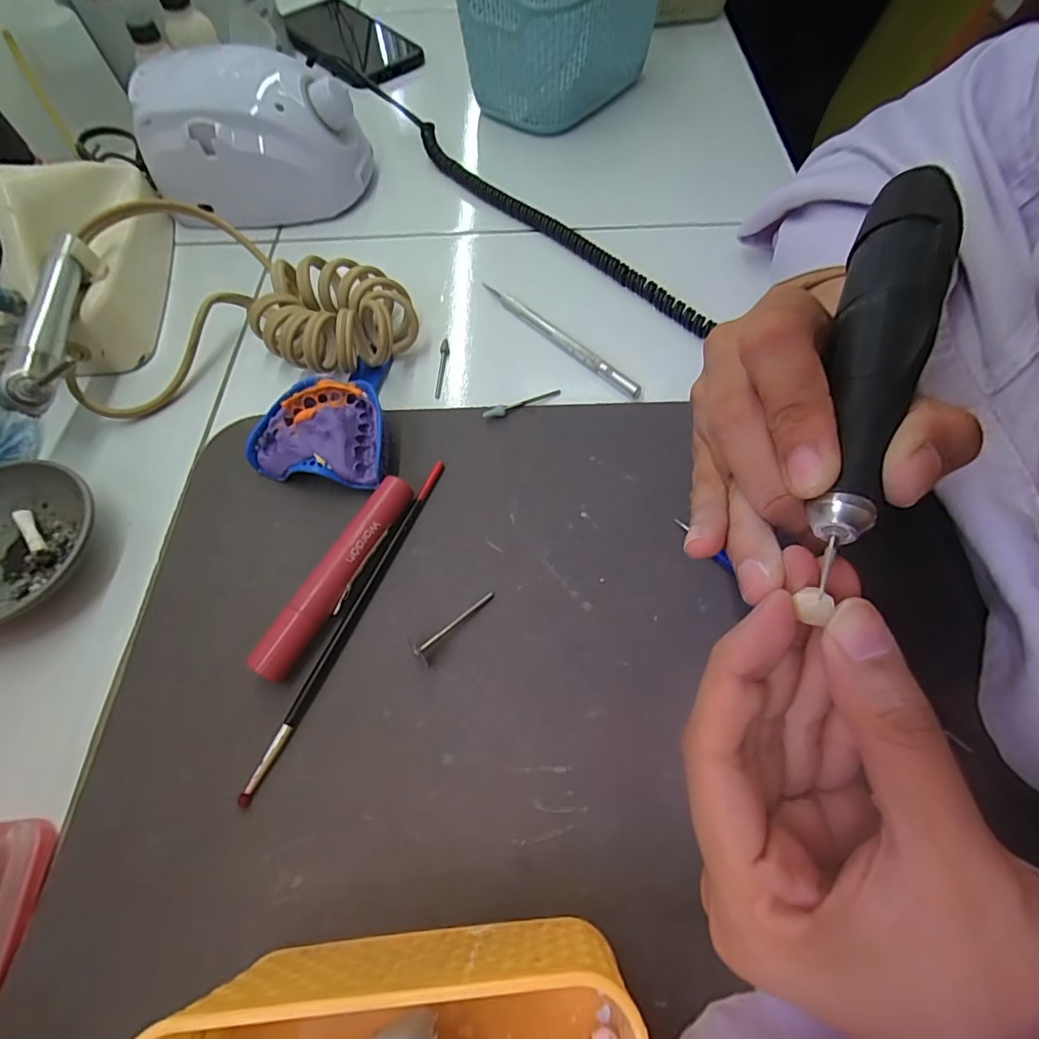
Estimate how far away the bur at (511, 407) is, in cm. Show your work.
Edge pixels: (482, 416), (561, 392)
Physical size across the view ≈ 4.7 cm
Size in the image = sqrt((561 - 482)^2 + (416 - 392)^2) = 83 px
Focal length ≈ 490 px
Distance from the camera = focal length * physical size / size in the image = 490 * 4.7 / 83 = 27.7 cm
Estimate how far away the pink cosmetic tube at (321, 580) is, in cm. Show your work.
Edge pixels: (404, 481), (259, 676)
Physical size across the view ≈ 11.4 cm
Size in the image = sqrt((404 - 259)^2 + (676 - 481)^2) = 243 px
Distance from the camera = focal length * physical size / size in the image = 490 * 11.4 / 243 = 23.0 cm
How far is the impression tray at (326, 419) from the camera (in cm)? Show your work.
Edge pixels: (247, 441), (384, 440)
Physical size across the view ≈ 7.6 cm
Size in the image = sqrt((384 - 247)^2 + (441 - 440)^2) = 137 px
Distance from the camera = focal length * physical size / size in the image = 490 * 7.6 / 137 = 27.2 cm
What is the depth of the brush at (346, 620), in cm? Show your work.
Edge pixels: (437, 461), (240, 808)
Physical size across the view ≈ 18.5 cm
Size in the image = sqrt((437 - 240)^2 + (808 - 461)^2) = 399 px
Distance from the camera = focal length * physical size / size in the image = 490 * 18.5 / 399 = 22.7 cm
